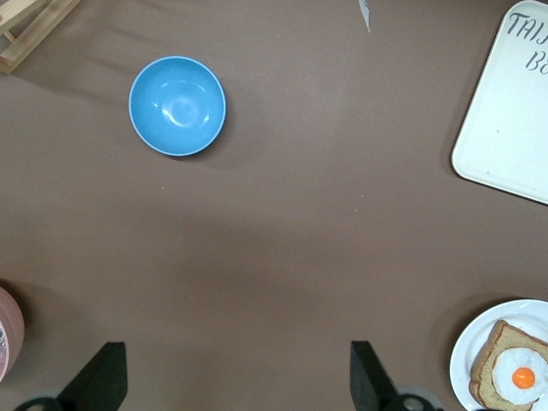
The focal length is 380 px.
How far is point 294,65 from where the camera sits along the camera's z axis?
555 mm

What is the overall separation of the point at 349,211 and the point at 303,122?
0.505ft

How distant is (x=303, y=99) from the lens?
22.18 inches

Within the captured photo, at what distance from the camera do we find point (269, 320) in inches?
24.37

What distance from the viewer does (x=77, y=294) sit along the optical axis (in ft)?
1.998

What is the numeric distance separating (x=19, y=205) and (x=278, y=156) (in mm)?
416

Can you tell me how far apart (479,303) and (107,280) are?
0.604m

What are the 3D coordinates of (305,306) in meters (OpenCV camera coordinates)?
(0.050, 0.163, 0.616)

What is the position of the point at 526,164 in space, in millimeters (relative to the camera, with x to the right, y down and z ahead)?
(383, -62, 581)

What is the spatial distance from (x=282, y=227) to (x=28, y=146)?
410mm

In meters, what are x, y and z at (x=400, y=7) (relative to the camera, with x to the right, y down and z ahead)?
(0.181, -0.283, 0.544)

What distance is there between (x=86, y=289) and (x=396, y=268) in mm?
501

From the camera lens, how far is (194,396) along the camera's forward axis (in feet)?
2.100

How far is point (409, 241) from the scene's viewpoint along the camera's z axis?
23.68 inches

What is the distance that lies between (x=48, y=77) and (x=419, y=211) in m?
0.597

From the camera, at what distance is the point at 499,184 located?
1.923ft

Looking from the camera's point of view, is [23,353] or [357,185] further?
[23,353]

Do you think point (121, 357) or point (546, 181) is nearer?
point (121, 357)

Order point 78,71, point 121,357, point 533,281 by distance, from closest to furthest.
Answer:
point 121,357 → point 78,71 → point 533,281

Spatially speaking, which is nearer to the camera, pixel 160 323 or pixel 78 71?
pixel 78 71

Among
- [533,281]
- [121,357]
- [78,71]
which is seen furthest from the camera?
[533,281]

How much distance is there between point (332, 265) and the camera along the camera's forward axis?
23.85 inches

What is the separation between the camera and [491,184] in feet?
1.924
